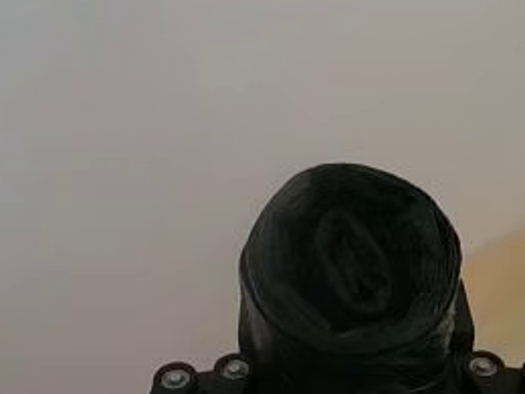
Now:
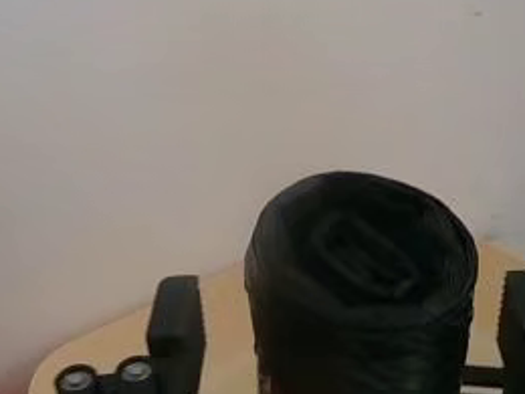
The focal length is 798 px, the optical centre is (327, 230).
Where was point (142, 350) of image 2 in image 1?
hidden
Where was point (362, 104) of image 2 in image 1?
[509, 126]
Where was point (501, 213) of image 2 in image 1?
out of view
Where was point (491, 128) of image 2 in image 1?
out of view
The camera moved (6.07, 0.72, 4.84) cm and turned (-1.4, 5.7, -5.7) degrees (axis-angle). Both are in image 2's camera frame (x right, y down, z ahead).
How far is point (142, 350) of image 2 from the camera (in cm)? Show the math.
In image 1: hidden, so can't triangulate
Estimated depth: about 49.7 cm
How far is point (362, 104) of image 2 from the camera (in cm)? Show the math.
In image 1: (509, 126)
Lens distortion: small
With the camera's turn undone = (509, 126) rotated by (1.4, -5.7, 5.7) degrees = (438, 123)
Shift in x = 438 - 362 = 76 px
Pixels from centre = 438 - 327 = 111 px
Depth = (focal length * move right - pixels from centre * move ahead) / shift = (798 * 6.07 - 111 * 4.84) / 76 = (4843.86 - 537.24) / 76 = 4306.62 / 76 = 56.7 cm
